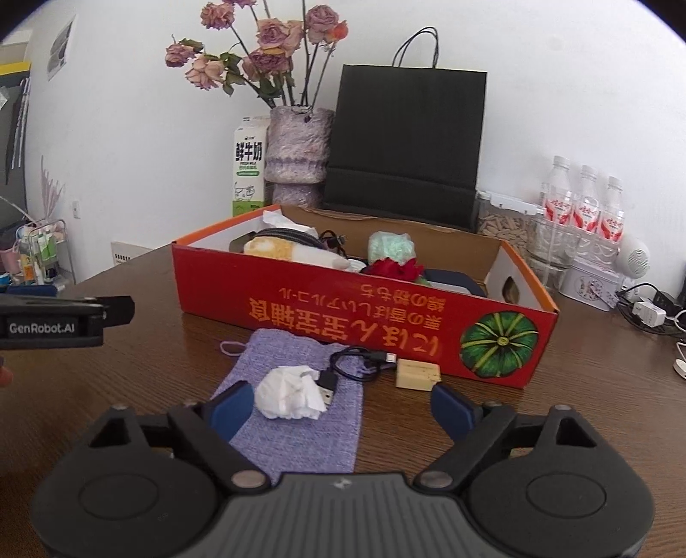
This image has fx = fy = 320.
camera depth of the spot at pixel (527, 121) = 44.7 centimeters
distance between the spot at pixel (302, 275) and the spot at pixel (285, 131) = 40.7 centimeters
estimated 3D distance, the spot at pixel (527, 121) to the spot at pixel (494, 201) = 21.5 centimeters
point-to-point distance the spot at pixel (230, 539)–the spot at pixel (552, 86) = 71.3 centimeters
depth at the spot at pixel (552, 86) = 39.3 centimeters
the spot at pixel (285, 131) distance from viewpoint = 50.2 centimeters
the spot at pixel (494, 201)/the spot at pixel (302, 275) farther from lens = the spot at pixel (494, 201)
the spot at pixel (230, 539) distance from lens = 3.9 centimeters
